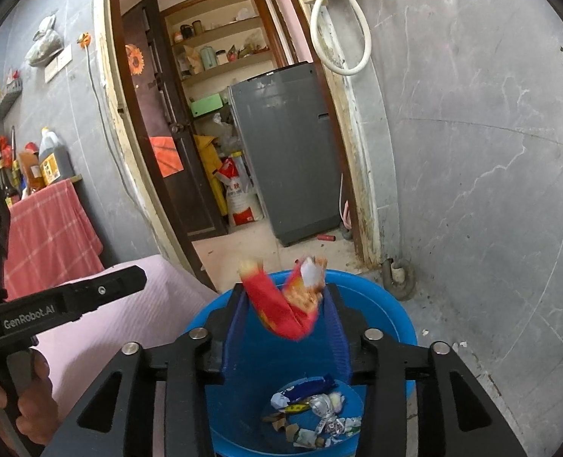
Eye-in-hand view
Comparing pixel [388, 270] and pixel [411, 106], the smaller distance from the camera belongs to pixel [411, 106].
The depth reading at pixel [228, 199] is 162 cm.
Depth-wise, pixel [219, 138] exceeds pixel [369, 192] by 80 cm.
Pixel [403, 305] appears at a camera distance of 67 cm.
